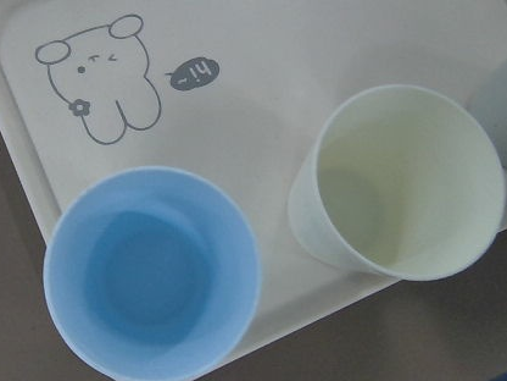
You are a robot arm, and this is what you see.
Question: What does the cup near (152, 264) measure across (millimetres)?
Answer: Roughly 78 mm

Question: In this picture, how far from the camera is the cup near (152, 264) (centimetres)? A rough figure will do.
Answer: Roughly 28 cm

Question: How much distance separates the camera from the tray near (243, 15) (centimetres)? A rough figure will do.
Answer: Roughly 31 cm

